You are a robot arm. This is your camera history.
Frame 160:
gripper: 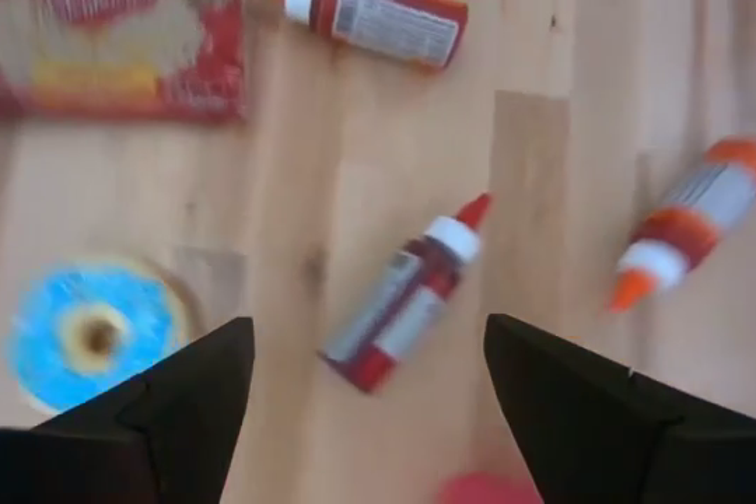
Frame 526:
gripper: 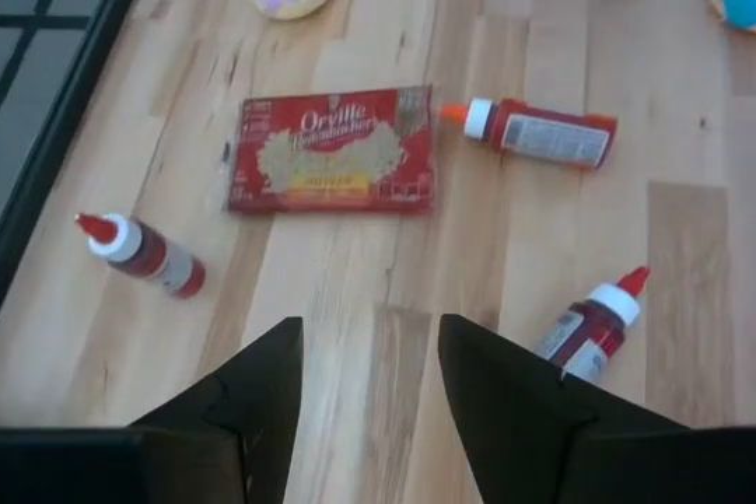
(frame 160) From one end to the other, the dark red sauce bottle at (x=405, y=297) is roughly 12.1 centimetres.
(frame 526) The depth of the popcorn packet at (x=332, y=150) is 35.3 centimetres.
